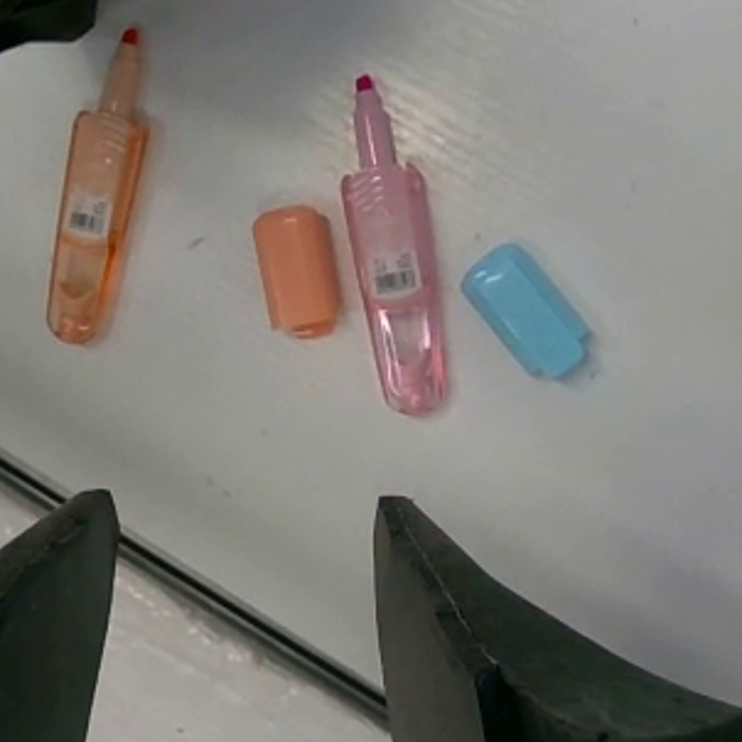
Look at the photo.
Report the longest visible dimension of the orange cap at (296, 254).

4.5 cm.

How long is the pink highlighter at (384, 192), measured along its longest visible side?

11.5 cm.

Is the blue cap at (509, 288) bigger than the orange highlighter at (111, 136), or the other way around?

The orange highlighter.

the orange highlighter at (111, 136), width

2.5 cm.

What's the grasp width for the blue cap at (509, 288)?

2.4 cm.

How long would a straight line from the orange highlighter at (111, 136) to the orange cap at (296, 254) be?

8.0 cm.

If I drew a straight line from the pink highlighter at (384, 192) to the blue cap at (509, 288), how long would it be?

5.2 cm.

Depth estimate for the orange highlighter at (111, 136), please.

34.1 cm.

